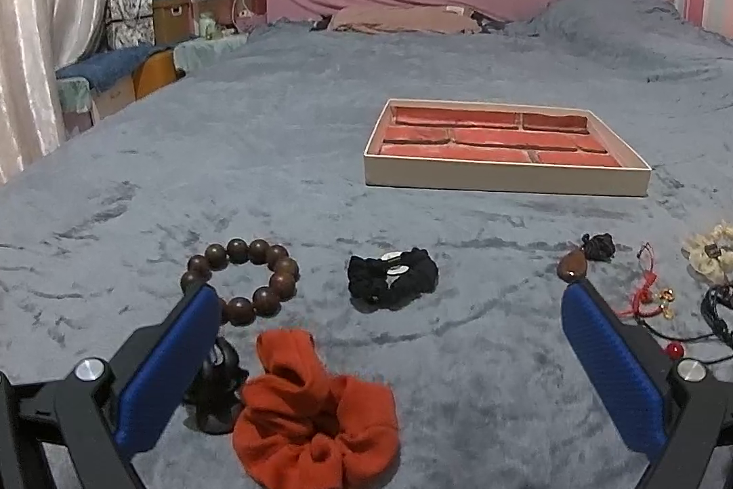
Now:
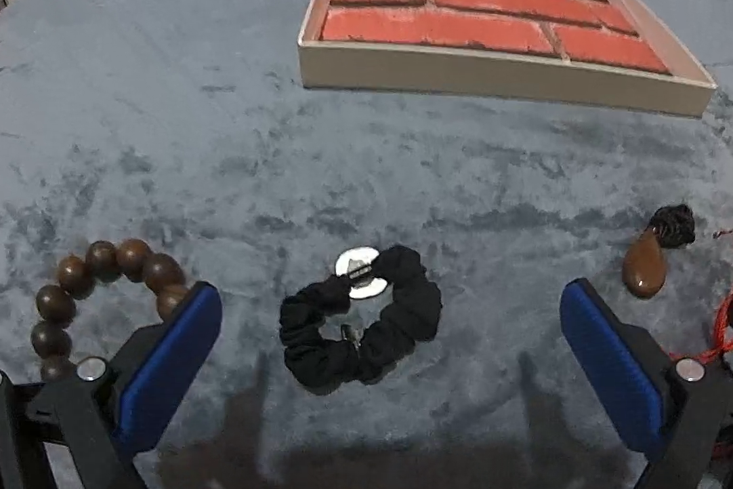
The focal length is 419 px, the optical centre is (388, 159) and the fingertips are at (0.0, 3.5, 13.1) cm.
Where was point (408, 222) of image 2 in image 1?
[424, 243]
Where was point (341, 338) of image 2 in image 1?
[380, 289]
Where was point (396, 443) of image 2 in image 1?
[407, 336]
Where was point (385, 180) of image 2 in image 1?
[413, 225]
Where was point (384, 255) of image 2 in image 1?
[408, 252]
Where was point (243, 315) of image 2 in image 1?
[326, 277]
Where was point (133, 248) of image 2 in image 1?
[259, 243]
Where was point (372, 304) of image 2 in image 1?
[398, 277]
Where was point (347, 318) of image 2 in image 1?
[385, 282]
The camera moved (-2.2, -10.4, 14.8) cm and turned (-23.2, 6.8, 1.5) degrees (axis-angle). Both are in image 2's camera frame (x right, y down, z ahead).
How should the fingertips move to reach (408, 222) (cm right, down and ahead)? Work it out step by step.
In image 1: (424, 243)
Lens distortion: small
With the camera's turn undone = (424, 243) rotated by (23.2, -6.8, -1.5) degrees = (373, 70)
Parallax in y = 70 - 222 = -152 px
Pixels from centre = 70 - 159 = -89 px
Depth = (focal length × move down - pixels from centre × move ahead) / parallax = (419 × (-10.4) - (-89) × 14.8) / (-152) = (-4357.6 - (-1317.2)) / (-152) = -3040.4 / (-152) = 20.0 cm
Right of the camera = (x - centre x) × depth / focal length = (408 - 388) × 20.0 / 419 = 1.0 cm
Down from the camera = (y - centre y) × depth / focal length = (222 - 159) × 20.0 / 419 = 3.0 cm
From the fingertips = (right, down, depth) - fingertips = (1.0, 3.0, 20.0) - (0.0, 3.5, 13.1) = (1.0, -0.5, 6.9) cm
Between the fingers? no
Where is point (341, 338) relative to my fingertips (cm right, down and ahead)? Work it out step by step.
In image 1: (380, 289)
Lens distortion: small
With the camera's turn undone = (380, 289) rotated by (23.2, -6.8, -1.5) degrees = (332, 116)
Parallax in y = 116 - 338 = -222 px
Pixels from centre = 116 - 159 = -43 px
Depth = (focal length × move down - pixels from centre × move ahead) / parallax = (419 × (-10.4) - (-43) × 14.8) / (-222) = (-4357.6 - (-636.4)) / (-222) = -3721.2 / (-222) = 16.8 cm
Right of the camera ≈ -2.0 cm
Down from the camera ≈ 7.7 cm
From the fingertips = (right, down, depth) - fingertips = (-2.0, 7.7, 16.8) - (0.0, 3.5, 13.1) = (-2.0, 4.2, 3.7) cm
Between the fingers? no
